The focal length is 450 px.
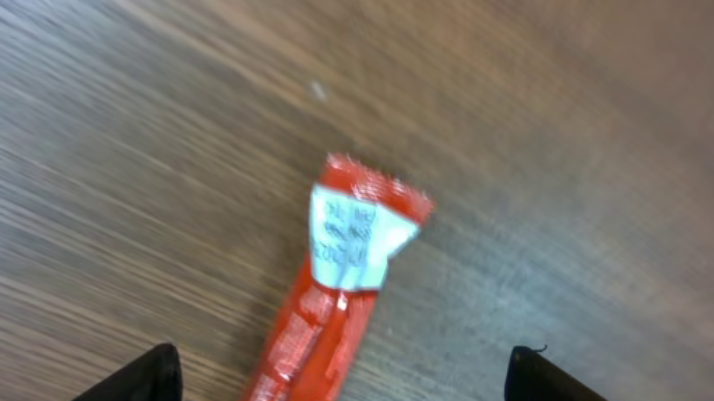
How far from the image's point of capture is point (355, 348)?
140 millimetres

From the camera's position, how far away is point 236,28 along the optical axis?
0.118m

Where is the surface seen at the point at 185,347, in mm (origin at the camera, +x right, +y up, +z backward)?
(-52, -44, -135)

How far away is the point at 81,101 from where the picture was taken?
4.51 inches

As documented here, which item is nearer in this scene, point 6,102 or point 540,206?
point 6,102

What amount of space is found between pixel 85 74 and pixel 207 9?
3.5cm

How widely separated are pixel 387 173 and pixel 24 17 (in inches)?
4.01

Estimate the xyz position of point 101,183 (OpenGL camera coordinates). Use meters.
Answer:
(-0.069, 0.005, -0.120)

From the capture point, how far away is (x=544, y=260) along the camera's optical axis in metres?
0.153

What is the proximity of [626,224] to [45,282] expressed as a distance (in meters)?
0.182

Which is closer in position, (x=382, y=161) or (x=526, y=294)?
(x=382, y=161)

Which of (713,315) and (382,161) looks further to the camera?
(713,315)

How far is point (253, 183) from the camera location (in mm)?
128

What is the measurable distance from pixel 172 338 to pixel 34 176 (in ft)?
0.193

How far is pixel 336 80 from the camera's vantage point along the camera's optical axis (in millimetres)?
126

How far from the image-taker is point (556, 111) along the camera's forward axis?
14.2cm

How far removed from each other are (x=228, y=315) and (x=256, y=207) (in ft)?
0.112

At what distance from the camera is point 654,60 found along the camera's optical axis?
145 mm

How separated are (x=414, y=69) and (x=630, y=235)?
0.316ft

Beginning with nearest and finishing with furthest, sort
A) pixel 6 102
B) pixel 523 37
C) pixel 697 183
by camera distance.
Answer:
pixel 6 102 → pixel 523 37 → pixel 697 183

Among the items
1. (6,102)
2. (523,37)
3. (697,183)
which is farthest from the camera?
(697,183)

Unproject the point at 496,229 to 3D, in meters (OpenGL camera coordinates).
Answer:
(0.045, -0.009, -0.147)

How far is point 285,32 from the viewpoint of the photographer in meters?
0.121
